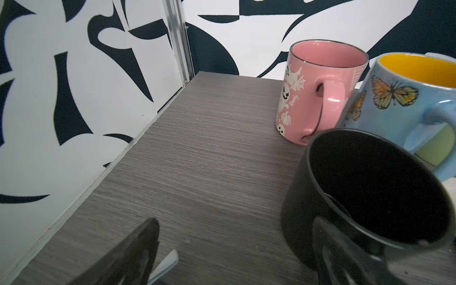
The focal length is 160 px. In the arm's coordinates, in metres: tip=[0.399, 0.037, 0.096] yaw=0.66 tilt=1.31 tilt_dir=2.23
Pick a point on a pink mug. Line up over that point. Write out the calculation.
Pink mug: at (307, 95)
Going straight down, the gripper lands at: (233, 265)
Error right in the picture ≈ 0.090 m
Error up in the picture ≈ 0.134 m
Picture right, in the arm's axes = (cos(yaw), sin(yaw)) = (cos(0.66), sin(0.66)) = (0.790, 0.613)
Picture up, in the arm's axes = (-sin(yaw), cos(yaw)) = (-0.613, 0.790)
Move = error right · picture right + error up · picture up = 0.090 · (0.790, 0.613) + 0.134 · (-0.613, 0.790) = (-0.011, 0.161) m
Goal = tip + move = (0.399, 0.037) + (-0.011, 0.161) = (0.388, 0.198) m
Distance to move = √((-0.011)² + 0.161²) = 0.161 m
Already lined up (within 0.02 m)? 0.161 ≥ 0.02, so no
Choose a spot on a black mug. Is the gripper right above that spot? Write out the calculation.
Black mug: at (368, 212)
Going straight down, the gripper lands at: (233, 265)
Error right in the picture ≈ 0.128 m
Error up in the picture ≈ 0.031 m
Picture right, in the arm's axes = (cos(yaw), sin(yaw)) = (cos(0.66), sin(0.66)) = (0.790, 0.613)
Picture up, in the arm's axes = (-sin(yaw), cos(yaw)) = (-0.613, 0.790)
Move = error right · picture right + error up · picture up = 0.128 · (0.790, 0.613) + 0.031 · (-0.613, 0.790) = (0.082, 0.103) m
Goal = tip + move = (0.399, 0.037) + (0.082, 0.103) = (0.481, 0.140) m
Distance to move = √(0.082² + 0.103²) = 0.132 m
Lined up (within 0.02 m)? 0.132 ≥ 0.02, so no
